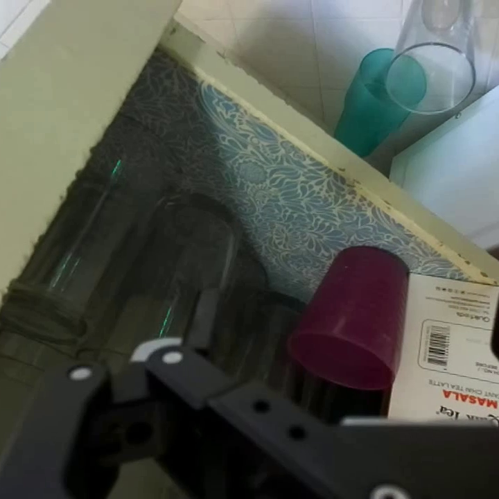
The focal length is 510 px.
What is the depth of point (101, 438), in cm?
10.1
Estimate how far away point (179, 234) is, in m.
0.363
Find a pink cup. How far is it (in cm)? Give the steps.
Position in the image: (343, 345)
Endpoints: (333, 382), (378, 248)
Apparent size = √((378 − 333)² + (382 − 248)²) = 141 px
Actual size ≈ 10.6 cm
Distance = focal length × actual size / apparent size = 510 × 10.6 / 141 = 38.3 cm
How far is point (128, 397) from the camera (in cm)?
11.0
